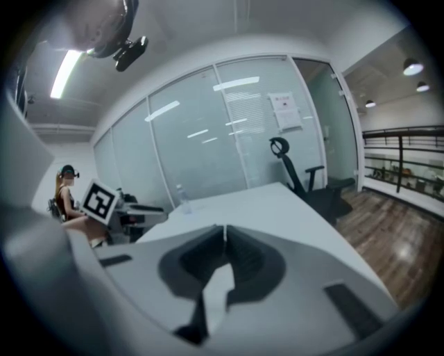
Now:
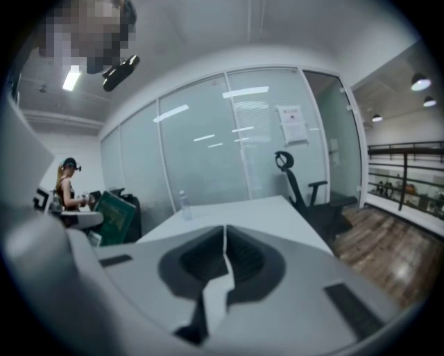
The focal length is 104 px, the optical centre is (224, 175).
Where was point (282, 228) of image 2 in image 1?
[282, 213]
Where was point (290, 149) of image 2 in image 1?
[284, 135]
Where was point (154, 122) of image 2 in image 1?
[145, 122]
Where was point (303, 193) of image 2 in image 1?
[301, 179]
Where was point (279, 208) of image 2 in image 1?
[278, 196]
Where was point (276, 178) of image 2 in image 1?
[273, 165]
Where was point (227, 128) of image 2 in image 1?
[220, 122]
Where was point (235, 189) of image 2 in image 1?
[233, 181]
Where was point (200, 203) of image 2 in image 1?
[199, 198]
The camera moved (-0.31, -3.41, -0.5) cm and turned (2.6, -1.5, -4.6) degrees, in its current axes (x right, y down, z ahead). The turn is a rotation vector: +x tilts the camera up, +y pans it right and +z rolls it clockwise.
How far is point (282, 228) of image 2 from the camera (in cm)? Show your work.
Same point in image 1: (282, 213)
Lens distortion: too large to triangulate
Depth by eye ~ 45.7 cm
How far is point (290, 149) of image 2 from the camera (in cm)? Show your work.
Same point in image 1: (284, 135)
Lens distortion: too large to triangulate
Depth by eye ~ 110.0 cm
